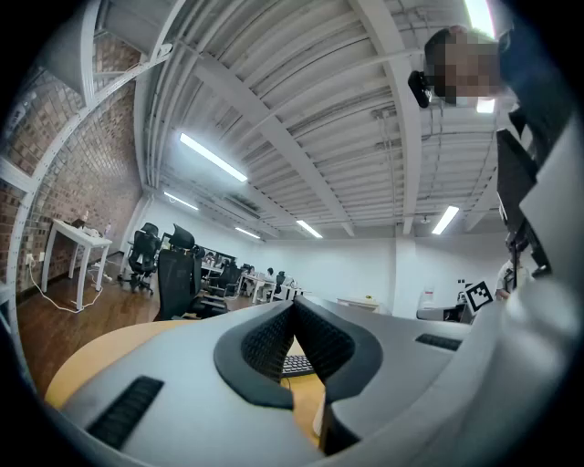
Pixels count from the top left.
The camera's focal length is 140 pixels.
Measure the straight-line distance from point <283, 231> to point <336, 206>. Use meters. Reply in plain English.
Answer:
About 2.87 m, straight-line.
Is point <283, 231> more than 3 m from where the picture was taken?
Answer:
Yes.
Guess how far point <390, 266> is from the lens. Use meters. Reply in plain English.
Answer:
3.13 m.
